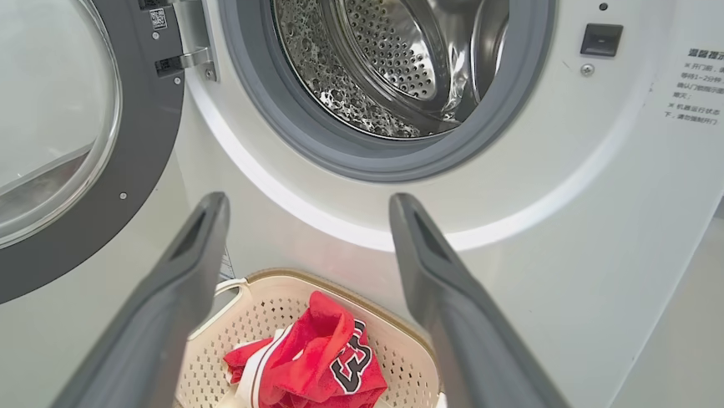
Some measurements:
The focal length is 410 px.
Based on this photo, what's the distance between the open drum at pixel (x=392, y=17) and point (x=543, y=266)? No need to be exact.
Approximately 468 millimeters
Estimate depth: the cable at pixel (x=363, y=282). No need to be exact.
Can't see any cable
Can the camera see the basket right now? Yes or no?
Yes
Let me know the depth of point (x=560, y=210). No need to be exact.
Approximately 328 millimeters
